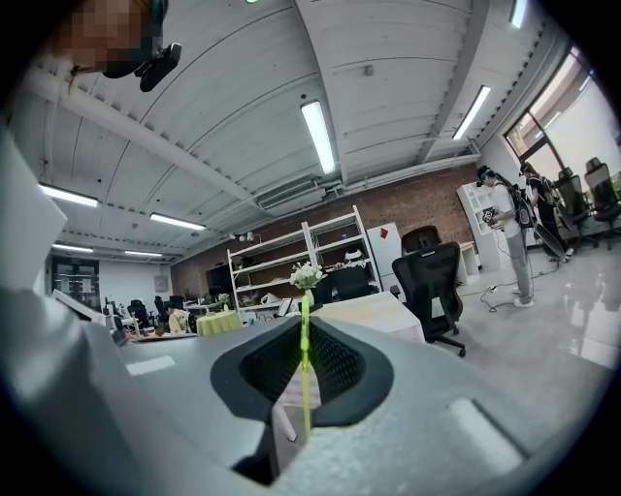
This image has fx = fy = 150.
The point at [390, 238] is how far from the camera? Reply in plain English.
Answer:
About 2.30 m.
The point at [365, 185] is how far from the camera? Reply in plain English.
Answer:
About 2.85 m.
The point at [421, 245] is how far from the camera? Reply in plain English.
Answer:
About 0.85 m.
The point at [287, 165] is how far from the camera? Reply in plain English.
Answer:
About 2.35 m.
